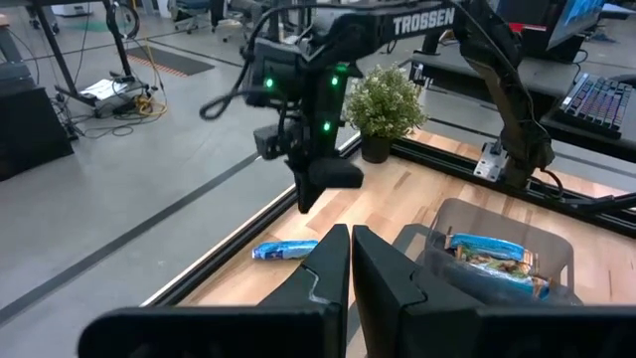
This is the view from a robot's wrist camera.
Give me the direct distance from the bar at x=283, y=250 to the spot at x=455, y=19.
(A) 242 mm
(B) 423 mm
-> (B)
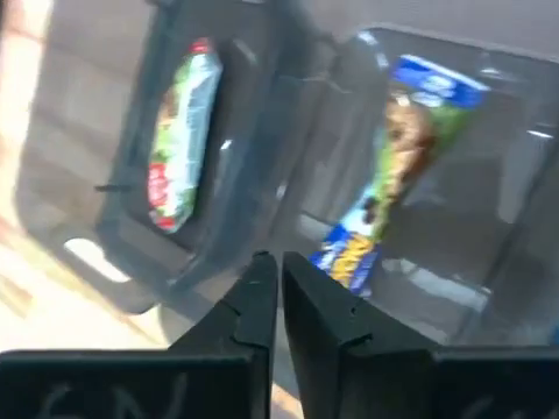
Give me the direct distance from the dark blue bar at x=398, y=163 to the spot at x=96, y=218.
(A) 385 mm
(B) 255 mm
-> (B)
